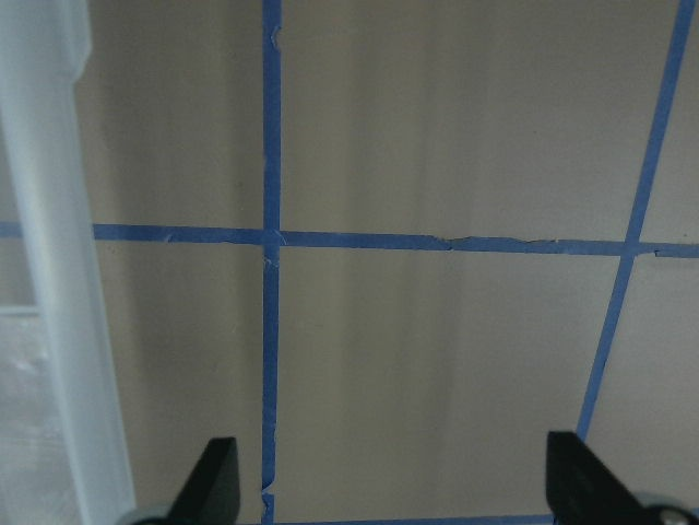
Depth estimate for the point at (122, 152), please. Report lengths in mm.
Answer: Somewhere near 288 millimetres.
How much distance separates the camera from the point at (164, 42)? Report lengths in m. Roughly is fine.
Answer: The point at (164, 42) sits about 0.27 metres away.
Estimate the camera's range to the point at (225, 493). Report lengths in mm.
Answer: It's about 130 millimetres away.
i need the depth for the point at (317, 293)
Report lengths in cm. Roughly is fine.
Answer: About 33 centimetres.
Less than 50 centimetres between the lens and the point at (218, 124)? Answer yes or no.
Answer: Yes
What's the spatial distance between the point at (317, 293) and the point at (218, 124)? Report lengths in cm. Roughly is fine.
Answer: Somewhere around 12 centimetres.
